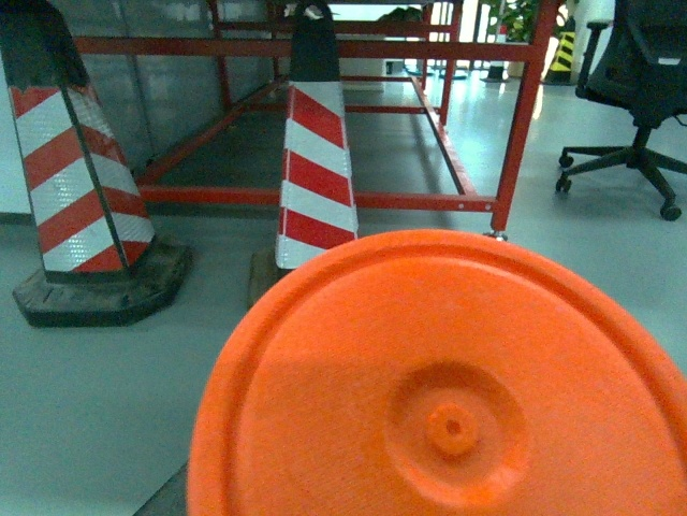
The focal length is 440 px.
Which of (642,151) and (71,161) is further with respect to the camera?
(642,151)

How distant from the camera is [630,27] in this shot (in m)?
1.471

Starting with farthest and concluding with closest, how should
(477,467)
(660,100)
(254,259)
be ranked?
(660,100)
(254,259)
(477,467)

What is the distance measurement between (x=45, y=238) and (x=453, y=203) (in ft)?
3.547

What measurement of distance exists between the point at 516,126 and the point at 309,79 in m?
0.618

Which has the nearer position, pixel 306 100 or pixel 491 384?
pixel 491 384

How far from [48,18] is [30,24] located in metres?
0.039

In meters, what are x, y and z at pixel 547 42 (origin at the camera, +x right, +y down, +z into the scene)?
(0.489, -0.566, 1.062)

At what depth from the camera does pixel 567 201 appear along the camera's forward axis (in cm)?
172.9

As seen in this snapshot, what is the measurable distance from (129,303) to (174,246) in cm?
26.1

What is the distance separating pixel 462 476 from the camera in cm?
7.1

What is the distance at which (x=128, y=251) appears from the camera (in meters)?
1.041

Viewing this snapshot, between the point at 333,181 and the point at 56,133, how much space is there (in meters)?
0.582

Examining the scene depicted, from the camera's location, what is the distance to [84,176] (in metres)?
0.929

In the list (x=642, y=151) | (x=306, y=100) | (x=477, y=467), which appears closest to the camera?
(x=477, y=467)

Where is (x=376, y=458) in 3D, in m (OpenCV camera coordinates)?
(0.004, 0.032, 0.074)

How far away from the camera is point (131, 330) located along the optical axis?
101.2cm

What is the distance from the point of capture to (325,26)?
2.845 ft

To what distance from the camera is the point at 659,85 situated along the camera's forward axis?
1.443 m

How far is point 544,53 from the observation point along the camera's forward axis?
107.8cm

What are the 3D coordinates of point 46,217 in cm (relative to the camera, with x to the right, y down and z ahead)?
(-67.6, -11.7, 95.8)

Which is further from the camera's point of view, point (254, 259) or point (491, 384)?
point (254, 259)

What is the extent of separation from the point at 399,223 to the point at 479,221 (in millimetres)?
285
